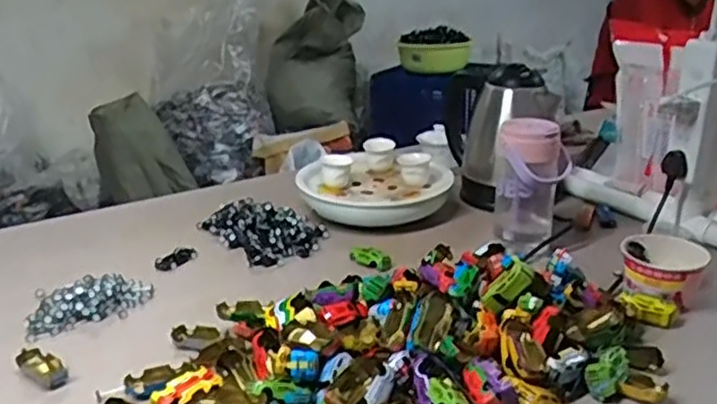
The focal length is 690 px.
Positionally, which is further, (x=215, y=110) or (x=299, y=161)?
(x=215, y=110)

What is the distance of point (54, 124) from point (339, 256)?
6.338ft

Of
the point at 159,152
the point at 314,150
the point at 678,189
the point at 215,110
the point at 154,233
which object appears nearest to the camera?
the point at 678,189

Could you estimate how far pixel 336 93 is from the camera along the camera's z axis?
2633 mm

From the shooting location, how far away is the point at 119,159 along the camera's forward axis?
2.09 m

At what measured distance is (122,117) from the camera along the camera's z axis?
2.13 m

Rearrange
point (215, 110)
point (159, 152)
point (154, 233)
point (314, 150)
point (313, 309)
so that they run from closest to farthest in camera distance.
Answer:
point (313, 309) → point (154, 233) → point (314, 150) → point (159, 152) → point (215, 110)

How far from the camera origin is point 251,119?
255.4cm

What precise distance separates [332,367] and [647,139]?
0.65m

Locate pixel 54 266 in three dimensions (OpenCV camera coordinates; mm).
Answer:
(-430, 91, 980)

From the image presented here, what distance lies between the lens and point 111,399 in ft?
2.14

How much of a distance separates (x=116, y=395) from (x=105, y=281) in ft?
0.76

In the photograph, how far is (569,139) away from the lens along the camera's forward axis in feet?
4.45

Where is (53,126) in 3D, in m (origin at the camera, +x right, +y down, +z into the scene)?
(-1.119, -0.277, 2.545)

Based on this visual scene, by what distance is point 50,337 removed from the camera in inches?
31.57

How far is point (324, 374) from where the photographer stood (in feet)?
2.22

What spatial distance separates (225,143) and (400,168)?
4.885 ft

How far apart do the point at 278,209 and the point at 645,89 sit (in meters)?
0.59

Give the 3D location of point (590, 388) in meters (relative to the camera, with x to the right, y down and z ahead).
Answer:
(0.228, 0.183, 0.683)

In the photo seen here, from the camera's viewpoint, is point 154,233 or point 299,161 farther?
point 299,161

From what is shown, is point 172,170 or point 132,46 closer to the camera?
point 172,170

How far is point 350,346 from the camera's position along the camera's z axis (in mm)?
695

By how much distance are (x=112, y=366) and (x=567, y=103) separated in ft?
7.90
